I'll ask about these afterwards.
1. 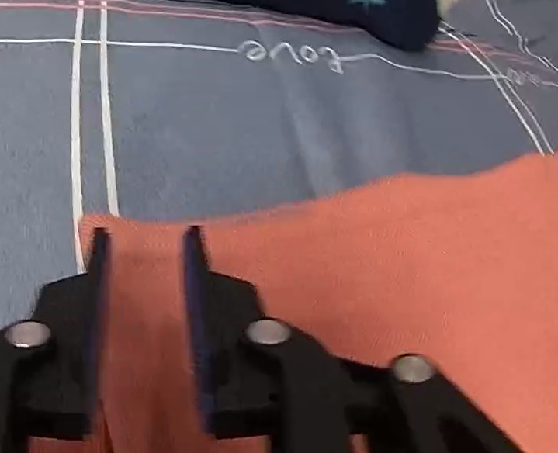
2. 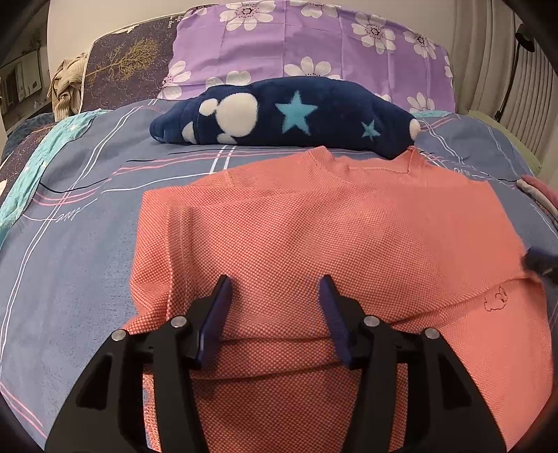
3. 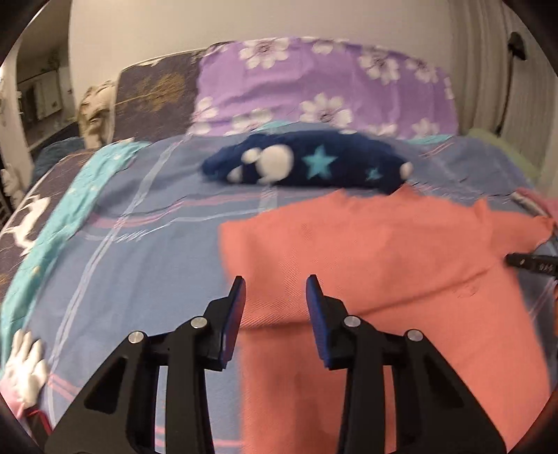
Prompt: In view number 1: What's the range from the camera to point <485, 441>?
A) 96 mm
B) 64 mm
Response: B

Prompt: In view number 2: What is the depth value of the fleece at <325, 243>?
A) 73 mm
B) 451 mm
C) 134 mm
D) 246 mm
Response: C

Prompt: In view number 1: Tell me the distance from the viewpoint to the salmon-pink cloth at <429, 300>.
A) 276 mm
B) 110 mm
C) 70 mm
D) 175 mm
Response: D

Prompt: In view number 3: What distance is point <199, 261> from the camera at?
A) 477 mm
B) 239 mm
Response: B

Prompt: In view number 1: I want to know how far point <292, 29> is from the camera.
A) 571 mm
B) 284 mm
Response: B

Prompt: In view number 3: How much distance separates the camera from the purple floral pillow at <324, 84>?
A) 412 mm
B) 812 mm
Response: B

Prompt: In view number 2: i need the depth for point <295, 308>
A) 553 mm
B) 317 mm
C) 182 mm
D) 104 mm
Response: D

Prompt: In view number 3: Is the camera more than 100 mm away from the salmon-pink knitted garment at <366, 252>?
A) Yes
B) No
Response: A

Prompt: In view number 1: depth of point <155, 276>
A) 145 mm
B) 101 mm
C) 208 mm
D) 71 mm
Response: A

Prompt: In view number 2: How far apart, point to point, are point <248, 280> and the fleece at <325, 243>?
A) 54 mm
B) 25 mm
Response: A

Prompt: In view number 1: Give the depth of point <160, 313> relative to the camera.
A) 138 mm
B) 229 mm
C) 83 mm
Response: A

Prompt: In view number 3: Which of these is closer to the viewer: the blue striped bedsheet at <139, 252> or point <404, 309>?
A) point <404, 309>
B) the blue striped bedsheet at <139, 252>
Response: A

